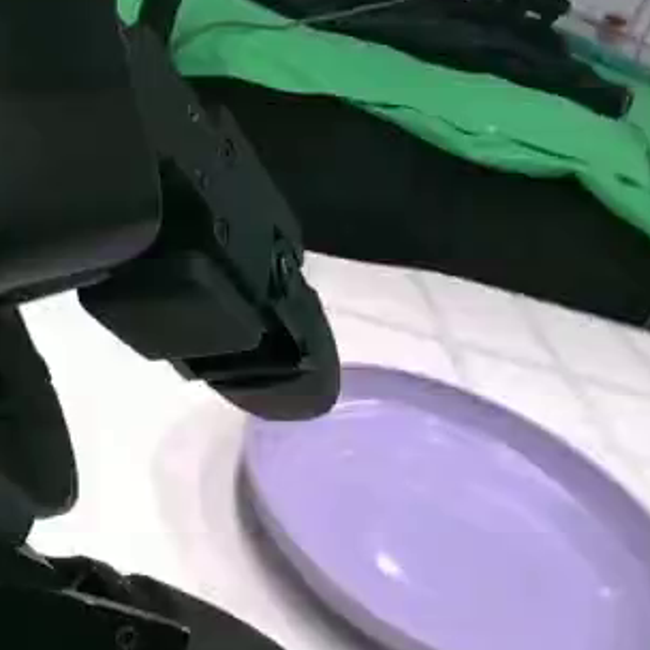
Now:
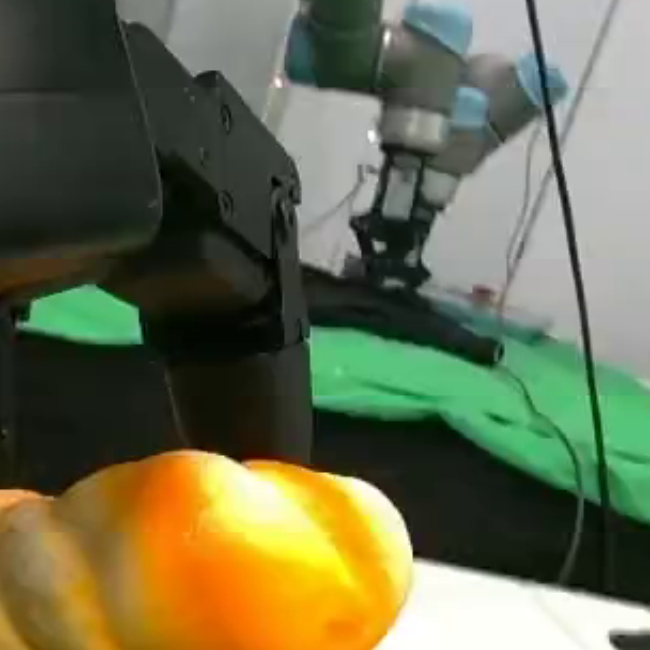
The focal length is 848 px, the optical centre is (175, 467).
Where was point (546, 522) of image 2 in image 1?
[647, 275]
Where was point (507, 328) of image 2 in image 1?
[637, 70]
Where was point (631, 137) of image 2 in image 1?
out of view
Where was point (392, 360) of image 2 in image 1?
[533, 113]
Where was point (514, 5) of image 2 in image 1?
out of view
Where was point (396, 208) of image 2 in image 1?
out of view
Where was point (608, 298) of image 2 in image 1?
out of view
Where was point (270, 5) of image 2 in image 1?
out of view
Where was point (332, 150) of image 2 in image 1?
out of view
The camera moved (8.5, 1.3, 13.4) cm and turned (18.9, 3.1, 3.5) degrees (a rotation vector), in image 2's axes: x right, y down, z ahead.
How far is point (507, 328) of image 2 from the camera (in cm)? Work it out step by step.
In image 1: (637, 70)
Lens distortion: too large to triangulate
Depth: about 117.5 cm
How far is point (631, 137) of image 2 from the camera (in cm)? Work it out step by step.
In image 1: out of view, so can't triangulate
Depth: about 168.4 cm
